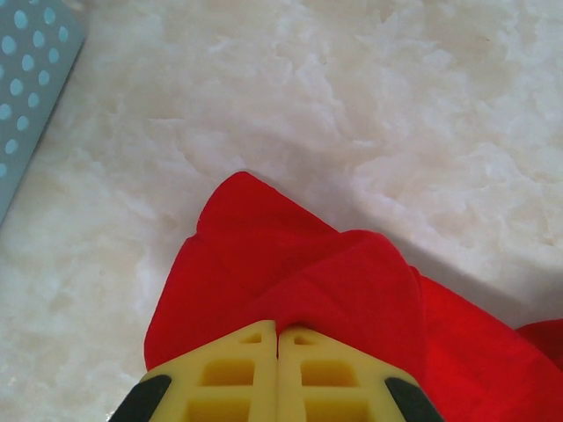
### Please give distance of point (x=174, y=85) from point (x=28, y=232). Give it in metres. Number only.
0.129

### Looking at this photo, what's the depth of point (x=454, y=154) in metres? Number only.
0.233

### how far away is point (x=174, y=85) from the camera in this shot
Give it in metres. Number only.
0.228

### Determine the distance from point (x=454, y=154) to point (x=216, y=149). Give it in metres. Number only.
0.159

